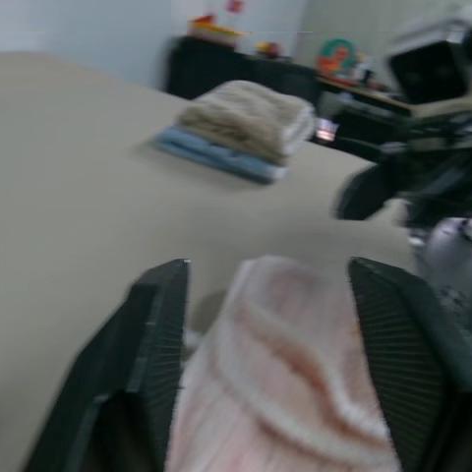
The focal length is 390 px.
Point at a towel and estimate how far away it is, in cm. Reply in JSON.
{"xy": [246, 117], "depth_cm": 47.8}
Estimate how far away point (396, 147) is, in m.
0.243
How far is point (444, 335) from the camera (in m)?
0.064
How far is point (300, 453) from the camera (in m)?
0.179
